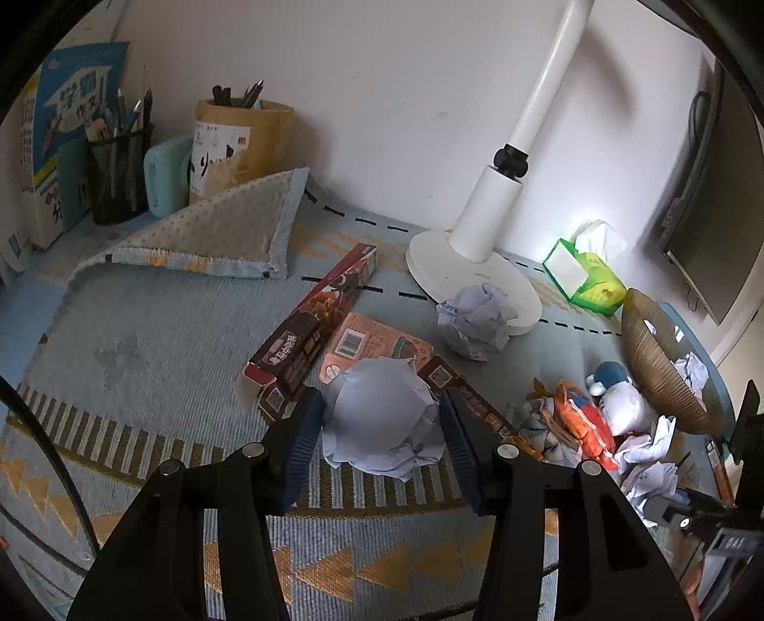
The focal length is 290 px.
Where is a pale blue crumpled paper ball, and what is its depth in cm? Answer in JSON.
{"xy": [382, 421], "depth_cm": 10.2}
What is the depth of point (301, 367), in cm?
15.3
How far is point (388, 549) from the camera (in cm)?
10.1
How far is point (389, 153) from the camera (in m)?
0.288
